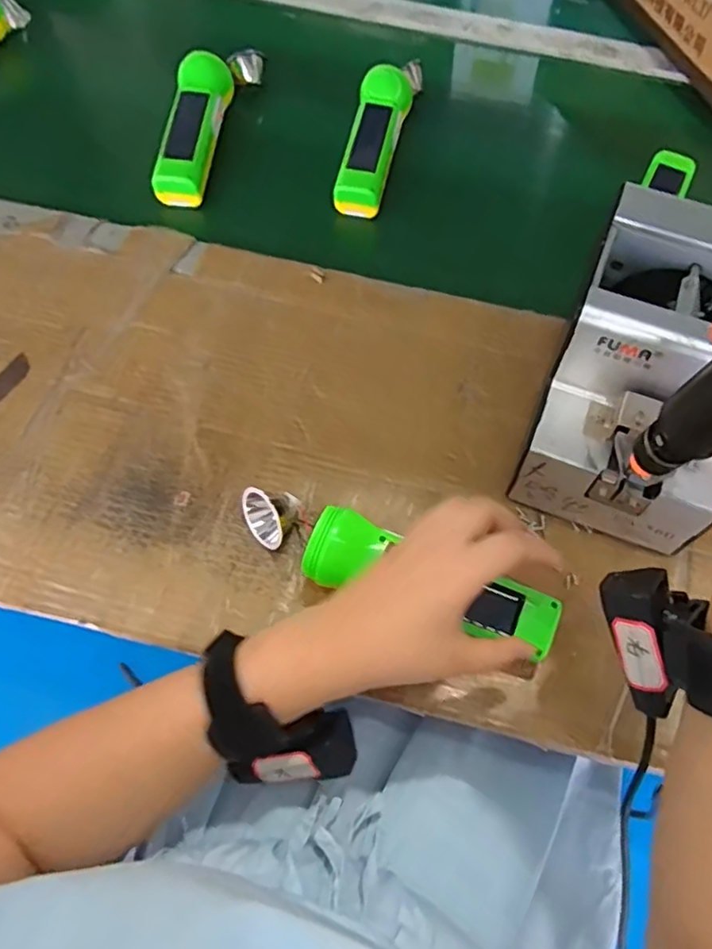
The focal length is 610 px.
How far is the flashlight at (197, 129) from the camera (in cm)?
58.2
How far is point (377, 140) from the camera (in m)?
0.58
